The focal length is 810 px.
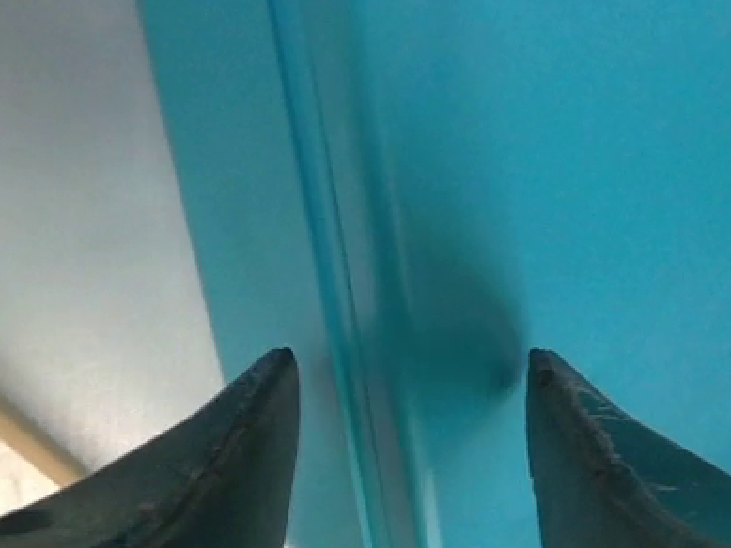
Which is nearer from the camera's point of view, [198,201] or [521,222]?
[521,222]

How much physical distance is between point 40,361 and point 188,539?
0.344 ft

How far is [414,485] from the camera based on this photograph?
137mm

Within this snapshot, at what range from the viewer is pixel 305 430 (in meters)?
0.15

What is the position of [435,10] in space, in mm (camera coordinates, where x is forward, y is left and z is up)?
(121, -11, 40)

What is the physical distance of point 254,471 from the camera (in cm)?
10.3

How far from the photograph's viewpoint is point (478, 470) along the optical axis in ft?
0.47

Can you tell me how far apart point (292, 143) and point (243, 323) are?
0.05 metres

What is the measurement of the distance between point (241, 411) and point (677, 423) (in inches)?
4.76

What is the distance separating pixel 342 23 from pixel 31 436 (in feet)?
0.36

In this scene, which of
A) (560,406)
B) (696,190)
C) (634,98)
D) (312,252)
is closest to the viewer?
(560,406)

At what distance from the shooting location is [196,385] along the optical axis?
18.9 cm

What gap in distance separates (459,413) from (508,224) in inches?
1.33

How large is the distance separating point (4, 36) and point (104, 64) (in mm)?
18

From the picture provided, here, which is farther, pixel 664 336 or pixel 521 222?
pixel 664 336

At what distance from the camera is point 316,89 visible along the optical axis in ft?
0.39

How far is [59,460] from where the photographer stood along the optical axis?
0.568 ft

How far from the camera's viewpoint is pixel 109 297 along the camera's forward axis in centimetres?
17.3

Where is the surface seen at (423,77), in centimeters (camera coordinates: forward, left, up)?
(12.2, -0.9, 3.0)

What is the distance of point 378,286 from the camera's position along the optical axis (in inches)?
4.97

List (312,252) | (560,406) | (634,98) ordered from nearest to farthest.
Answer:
(560,406)
(312,252)
(634,98)

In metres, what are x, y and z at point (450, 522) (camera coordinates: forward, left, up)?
(0.142, -0.015, -0.044)

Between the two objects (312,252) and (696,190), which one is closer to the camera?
(312,252)
